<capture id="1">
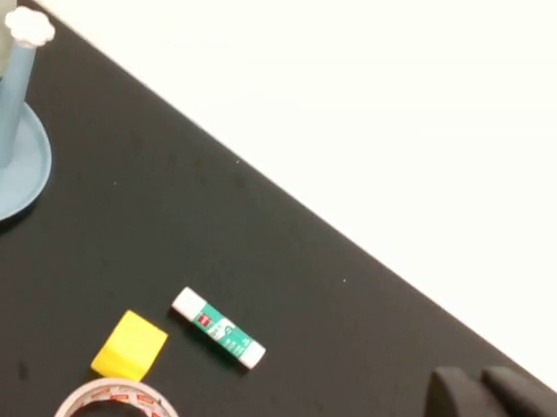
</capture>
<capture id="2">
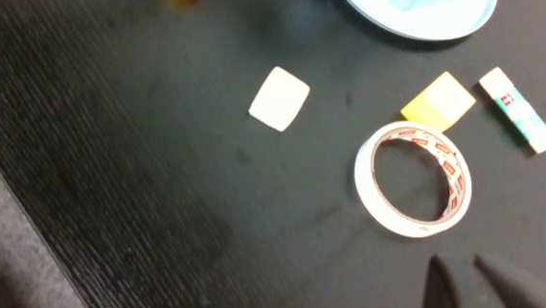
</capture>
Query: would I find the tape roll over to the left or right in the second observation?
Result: right
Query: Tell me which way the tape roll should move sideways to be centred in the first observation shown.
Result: right
